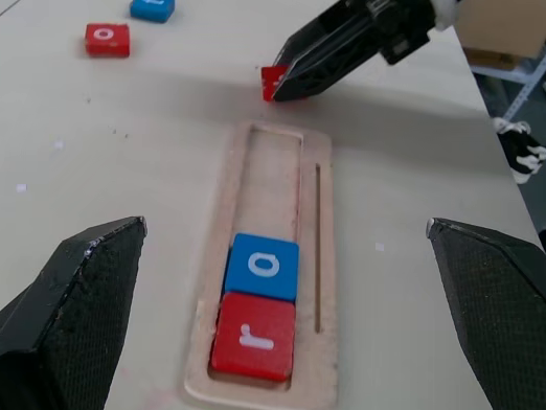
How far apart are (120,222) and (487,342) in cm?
7.9

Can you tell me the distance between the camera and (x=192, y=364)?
0.156m

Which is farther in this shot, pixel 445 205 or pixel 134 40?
pixel 134 40

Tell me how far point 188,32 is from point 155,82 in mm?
77

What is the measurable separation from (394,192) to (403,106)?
0.095m

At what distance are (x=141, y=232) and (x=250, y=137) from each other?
158 millimetres

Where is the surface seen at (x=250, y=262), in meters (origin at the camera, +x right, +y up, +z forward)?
(-0.010, -0.026, 0.186)

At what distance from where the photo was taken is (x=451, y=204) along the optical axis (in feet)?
0.820

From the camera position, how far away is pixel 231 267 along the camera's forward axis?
183 mm

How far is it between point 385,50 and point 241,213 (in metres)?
0.139

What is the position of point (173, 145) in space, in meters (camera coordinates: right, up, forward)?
(-0.057, 0.034, 0.232)

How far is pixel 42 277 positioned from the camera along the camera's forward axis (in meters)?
0.066

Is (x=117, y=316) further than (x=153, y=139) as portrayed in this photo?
No

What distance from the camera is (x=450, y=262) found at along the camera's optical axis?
0.094m

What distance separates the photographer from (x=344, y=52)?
254 mm

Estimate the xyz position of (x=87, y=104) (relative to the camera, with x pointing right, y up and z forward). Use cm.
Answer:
(-11.2, 6.1, 24.2)

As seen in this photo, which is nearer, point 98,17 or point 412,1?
point 412,1

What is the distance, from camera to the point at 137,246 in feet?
0.312

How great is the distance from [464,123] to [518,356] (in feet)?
0.898

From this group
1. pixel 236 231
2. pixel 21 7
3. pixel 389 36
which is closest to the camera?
pixel 236 231

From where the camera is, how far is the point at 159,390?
0.148 m

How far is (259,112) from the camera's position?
0.880 feet

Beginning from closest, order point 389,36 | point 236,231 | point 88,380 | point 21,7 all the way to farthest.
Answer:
1. point 88,380
2. point 236,231
3. point 389,36
4. point 21,7
